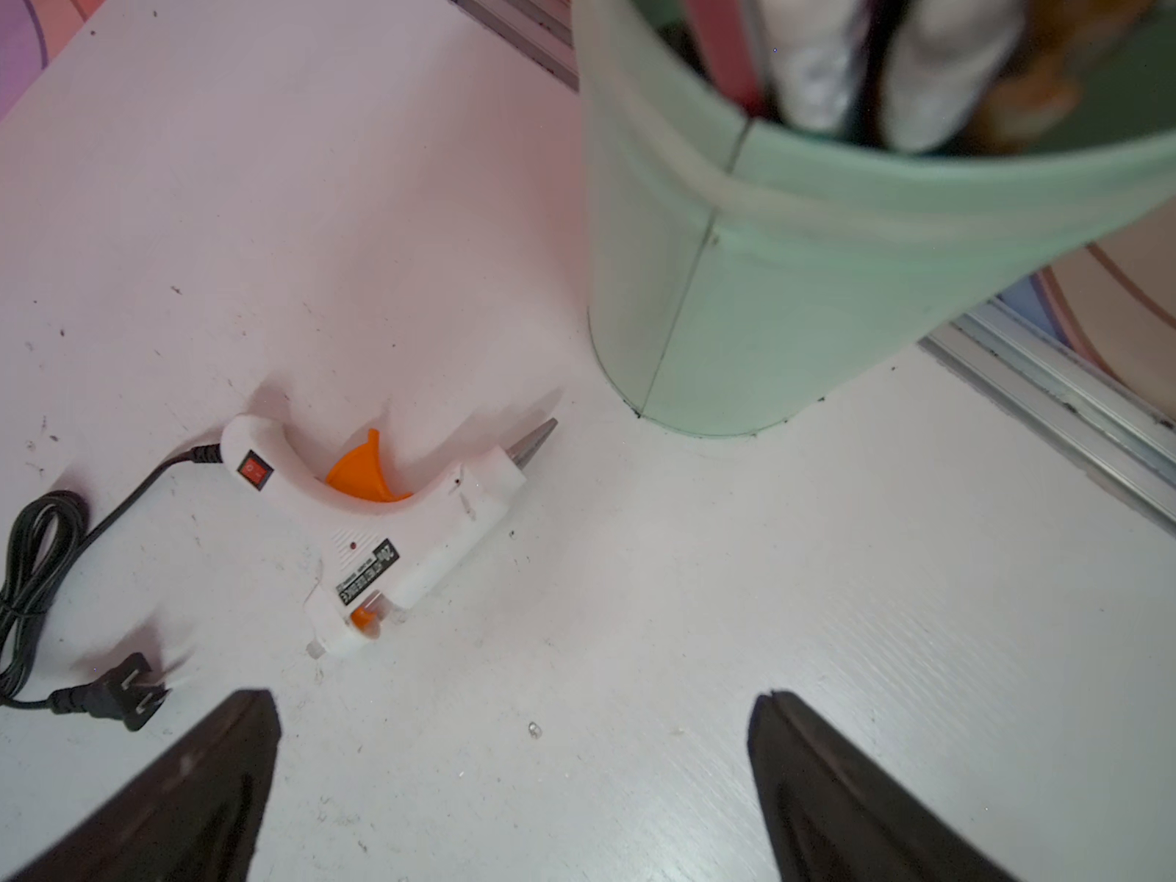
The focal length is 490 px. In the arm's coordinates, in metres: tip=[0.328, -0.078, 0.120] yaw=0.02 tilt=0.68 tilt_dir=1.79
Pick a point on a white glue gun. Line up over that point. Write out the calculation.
White glue gun: at (392, 540)
Where the gripper would land: (569, 628)
Error right in the image ≈ -0.069 m
Error up in the image ≈ 0.032 m
Image right, in the arm's axes = (cos(yaw), sin(yaw)) = (cos(0.02), sin(0.02)) = (1.000, 0.020)
Image up, in the arm's axes = (-sin(yaw), cos(yaw)) = (-0.020, 1.000)
Move = error right · image right + error up · image up = -0.069 · (1.000, 0.020) + 0.032 · (-0.020, 1.000) = (-0.070, 0.031) m
New position = tip + move = (0.328, -0.078) + (-0.070, 0.031) = (0.258, -0.047) m
Length of the move = √((-0.070)² + 0.031²) = 0.077 m
Lined up to begin with (within 0.02 m)? 0.077 ≥ 0.02, so no
